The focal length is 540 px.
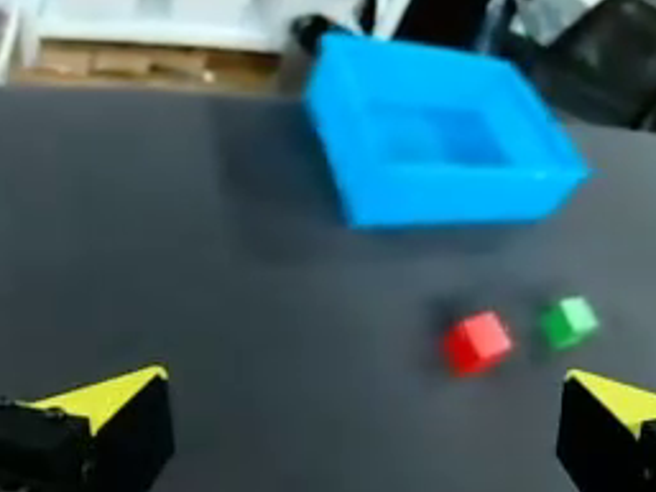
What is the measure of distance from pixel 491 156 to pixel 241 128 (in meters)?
0.263

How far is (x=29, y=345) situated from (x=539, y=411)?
1.134 ft

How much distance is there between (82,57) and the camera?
1410mm

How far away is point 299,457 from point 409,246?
0.199 metres

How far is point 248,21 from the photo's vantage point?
5.076ft

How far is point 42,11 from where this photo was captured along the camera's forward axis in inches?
50.89

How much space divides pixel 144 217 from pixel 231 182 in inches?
3.09

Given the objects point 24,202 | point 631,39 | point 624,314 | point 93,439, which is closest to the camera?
point 93,439

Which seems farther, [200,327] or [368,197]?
[368,197]

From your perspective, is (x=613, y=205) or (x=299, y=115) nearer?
(x=299, y=115)

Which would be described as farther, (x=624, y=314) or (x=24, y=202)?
(x=624, y=314)

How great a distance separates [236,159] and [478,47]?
1678mm

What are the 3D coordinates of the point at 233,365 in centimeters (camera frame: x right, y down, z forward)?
(-5.7, 7.2, 31.4)

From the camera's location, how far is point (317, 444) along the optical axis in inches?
11.91

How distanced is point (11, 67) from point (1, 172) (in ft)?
4.358

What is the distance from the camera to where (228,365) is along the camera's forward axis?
0.313 meters

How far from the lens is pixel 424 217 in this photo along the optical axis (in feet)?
1.449

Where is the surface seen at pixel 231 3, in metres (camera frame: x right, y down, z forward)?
(-0.294, -0.701, 1.448)

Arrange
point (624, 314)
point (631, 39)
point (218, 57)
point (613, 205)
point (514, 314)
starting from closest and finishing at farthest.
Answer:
point (514, 314)
point (624, 314)
point (613, 205)
point (631, 39)
point (218, 57)

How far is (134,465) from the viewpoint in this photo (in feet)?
0.347

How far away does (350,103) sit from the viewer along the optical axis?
0.402 m

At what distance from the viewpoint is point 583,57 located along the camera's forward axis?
49.29 inches

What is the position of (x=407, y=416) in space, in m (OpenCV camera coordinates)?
(0.049, 0.111, 0.334)
